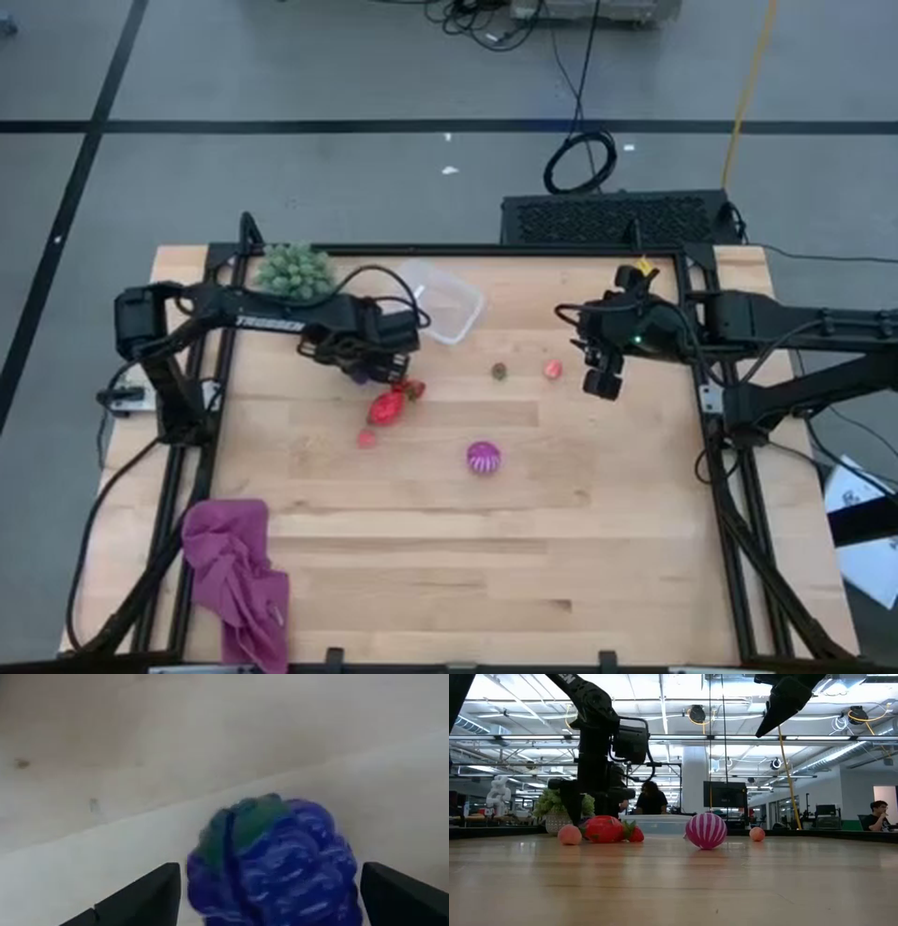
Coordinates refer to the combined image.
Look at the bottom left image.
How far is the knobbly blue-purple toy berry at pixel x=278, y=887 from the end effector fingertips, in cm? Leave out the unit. 1.9
